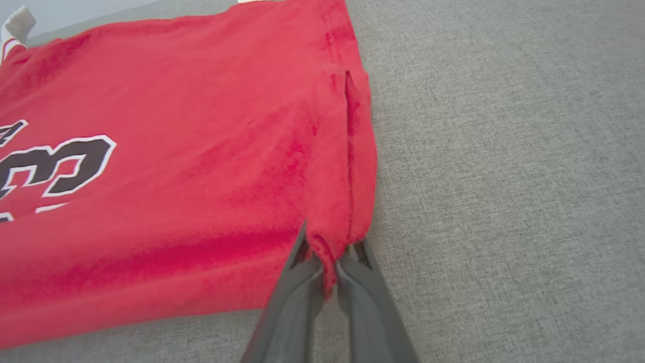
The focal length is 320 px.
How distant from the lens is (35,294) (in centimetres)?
12.8

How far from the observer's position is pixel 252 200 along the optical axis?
131 millimetres

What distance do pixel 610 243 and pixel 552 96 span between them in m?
0.081

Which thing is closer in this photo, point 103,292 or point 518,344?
point 518,344

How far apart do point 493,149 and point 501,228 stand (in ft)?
0.130

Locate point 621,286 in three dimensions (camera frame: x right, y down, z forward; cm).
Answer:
(10.7, 3.7, 10.5)

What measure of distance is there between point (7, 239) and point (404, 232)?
0.164 m

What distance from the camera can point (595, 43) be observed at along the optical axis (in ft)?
0.586

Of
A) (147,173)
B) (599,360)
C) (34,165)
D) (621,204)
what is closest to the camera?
(599,360)

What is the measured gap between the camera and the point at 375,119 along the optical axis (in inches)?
6.45

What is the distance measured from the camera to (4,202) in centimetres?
16.2

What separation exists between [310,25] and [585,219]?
0.183 metres

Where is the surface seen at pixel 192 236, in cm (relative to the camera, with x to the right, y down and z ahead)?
(-5.0, 2.1, 12.6)

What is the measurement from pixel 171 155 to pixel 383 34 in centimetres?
14.9

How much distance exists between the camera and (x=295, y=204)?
12.5cm

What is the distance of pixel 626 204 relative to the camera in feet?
0.394

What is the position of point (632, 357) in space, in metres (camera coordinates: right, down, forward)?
(0.100, 0.057, 0.093)

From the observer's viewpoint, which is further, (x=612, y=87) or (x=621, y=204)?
(x=612, y=87)

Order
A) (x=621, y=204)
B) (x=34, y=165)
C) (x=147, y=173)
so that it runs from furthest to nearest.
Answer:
1. (x=34, y=165)
2. (x=147, y=173)
3. (x=621, y=204)

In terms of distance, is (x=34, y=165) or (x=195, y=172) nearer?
(x=195, y=172)

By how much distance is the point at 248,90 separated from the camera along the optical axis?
182 mm

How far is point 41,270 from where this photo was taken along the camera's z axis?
0.127 meters

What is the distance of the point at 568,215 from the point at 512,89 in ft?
0.246
